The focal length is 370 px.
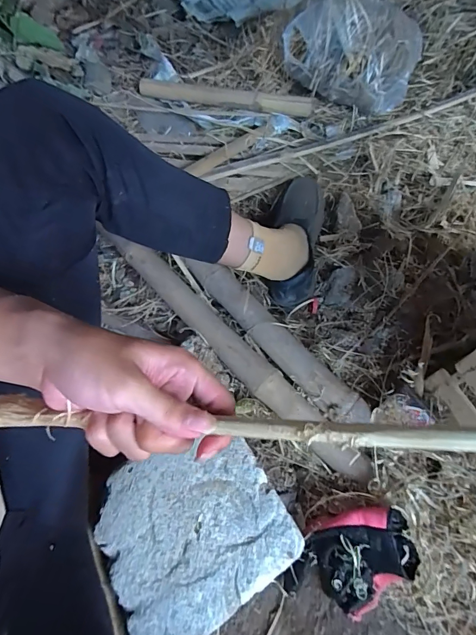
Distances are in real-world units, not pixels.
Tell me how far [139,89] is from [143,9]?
500 millimetres

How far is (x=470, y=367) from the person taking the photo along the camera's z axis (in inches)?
17.57

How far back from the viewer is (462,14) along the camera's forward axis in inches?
32.60

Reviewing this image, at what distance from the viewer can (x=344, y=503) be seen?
0.499m

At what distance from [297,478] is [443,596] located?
0.208 m

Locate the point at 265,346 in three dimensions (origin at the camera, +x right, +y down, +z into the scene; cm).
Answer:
(4.8, 3.9, 60.5)

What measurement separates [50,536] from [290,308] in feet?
1.525

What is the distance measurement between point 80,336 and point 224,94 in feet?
2.750

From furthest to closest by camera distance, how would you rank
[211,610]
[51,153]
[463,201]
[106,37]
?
1. [106,37]
2. [463,201]
3. [211,610]
4. [51,153]

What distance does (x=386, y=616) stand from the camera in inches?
19.15

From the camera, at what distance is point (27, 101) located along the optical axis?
38.6 cm

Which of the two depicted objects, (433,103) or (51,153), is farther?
(433,103)

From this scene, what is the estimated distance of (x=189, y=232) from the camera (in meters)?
0.502

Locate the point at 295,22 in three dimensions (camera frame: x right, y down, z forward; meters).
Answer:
(0.131, -0.671, 0.749)

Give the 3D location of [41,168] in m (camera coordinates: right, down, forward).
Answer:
(-0.199, -0.157, 0.377)

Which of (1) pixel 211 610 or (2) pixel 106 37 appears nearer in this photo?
(1) pixel 211 610

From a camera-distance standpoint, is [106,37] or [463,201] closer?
[463,201]

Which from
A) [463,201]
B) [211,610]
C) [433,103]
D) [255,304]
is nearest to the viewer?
[211,610]

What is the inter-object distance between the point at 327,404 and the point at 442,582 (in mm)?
237

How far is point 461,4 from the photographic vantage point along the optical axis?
0.866m

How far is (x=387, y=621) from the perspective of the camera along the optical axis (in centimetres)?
48.5

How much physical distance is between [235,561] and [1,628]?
0.219 metres

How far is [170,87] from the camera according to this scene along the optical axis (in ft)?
2.946
